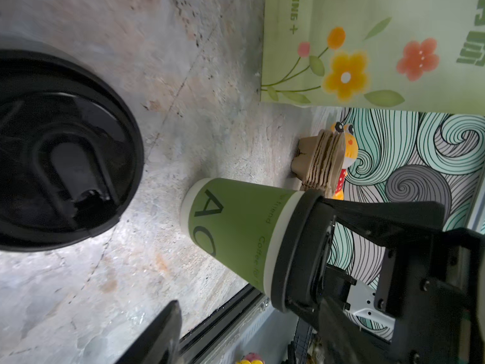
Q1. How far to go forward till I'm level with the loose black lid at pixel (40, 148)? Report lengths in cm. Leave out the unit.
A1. 2.7

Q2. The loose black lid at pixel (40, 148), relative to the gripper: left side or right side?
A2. left

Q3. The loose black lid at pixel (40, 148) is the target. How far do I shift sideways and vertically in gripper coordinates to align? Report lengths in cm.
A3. 8.8 to the left and 6.1 up

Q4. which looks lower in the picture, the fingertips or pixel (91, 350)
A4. pixel (91, 350)

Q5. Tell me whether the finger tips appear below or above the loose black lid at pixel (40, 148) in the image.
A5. below

